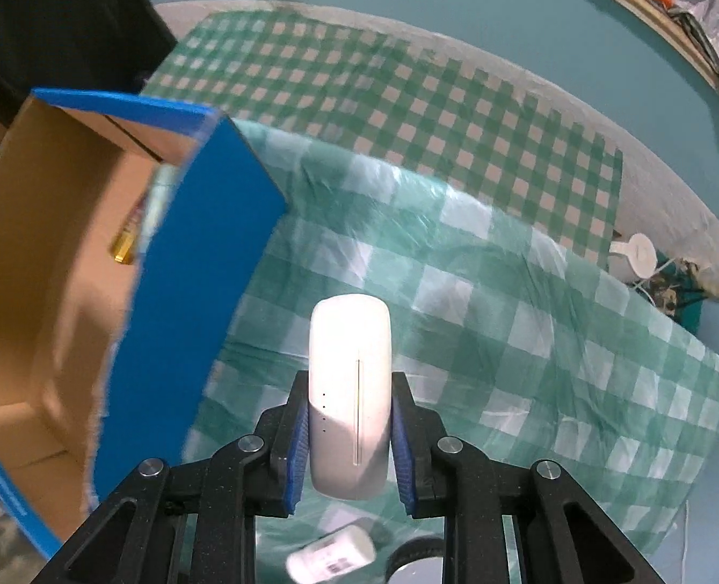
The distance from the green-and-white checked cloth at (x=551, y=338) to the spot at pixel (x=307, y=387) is 175 mm.
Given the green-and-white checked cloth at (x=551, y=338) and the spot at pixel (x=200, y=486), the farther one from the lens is the green-and-white checked cloth at (x=551, y=338).
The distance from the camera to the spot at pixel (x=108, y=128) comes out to 170 mm.
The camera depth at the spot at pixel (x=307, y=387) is 107 mm.
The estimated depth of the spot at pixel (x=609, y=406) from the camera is 191 mm.
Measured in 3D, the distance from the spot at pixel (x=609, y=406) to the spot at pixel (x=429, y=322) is 165 mm.
